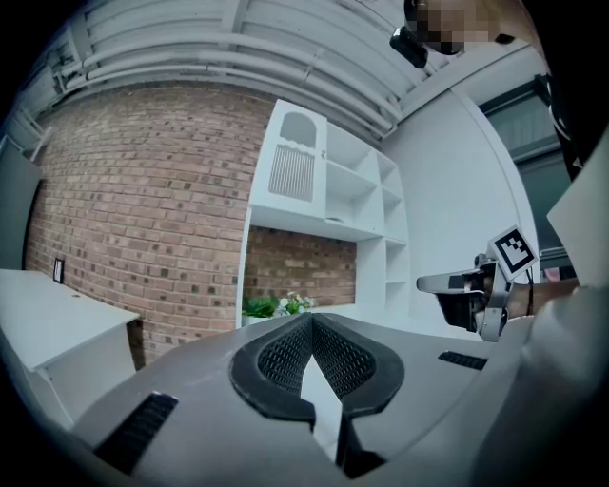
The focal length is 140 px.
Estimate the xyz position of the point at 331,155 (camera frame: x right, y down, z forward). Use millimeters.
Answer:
(175, -649, 960)

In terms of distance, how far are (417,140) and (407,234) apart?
105.0cm

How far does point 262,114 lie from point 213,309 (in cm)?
136.8

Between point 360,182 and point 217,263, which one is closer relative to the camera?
point 217,263

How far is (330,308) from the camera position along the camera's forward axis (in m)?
0.81

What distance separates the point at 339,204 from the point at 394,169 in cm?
59.9

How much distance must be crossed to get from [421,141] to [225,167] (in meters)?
1.70

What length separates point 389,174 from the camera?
3.398 ft

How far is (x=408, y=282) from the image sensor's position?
82.6 centimetres

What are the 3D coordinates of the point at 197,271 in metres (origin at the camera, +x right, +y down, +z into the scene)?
(-0.553, 0.143, 0.611)

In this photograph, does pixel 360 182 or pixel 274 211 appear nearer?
pixel 274 211

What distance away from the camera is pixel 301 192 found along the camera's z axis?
556mm

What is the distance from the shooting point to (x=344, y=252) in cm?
100.8

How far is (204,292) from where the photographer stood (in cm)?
61.1

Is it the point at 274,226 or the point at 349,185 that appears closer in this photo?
the point at 274,226

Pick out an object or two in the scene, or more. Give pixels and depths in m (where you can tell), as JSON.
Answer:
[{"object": "potted plant", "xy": [273, 305], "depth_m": 0.570}, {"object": "brick wall", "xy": [144, 209]}]

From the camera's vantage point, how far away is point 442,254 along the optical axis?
2.781ft

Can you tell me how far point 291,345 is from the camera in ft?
0.26
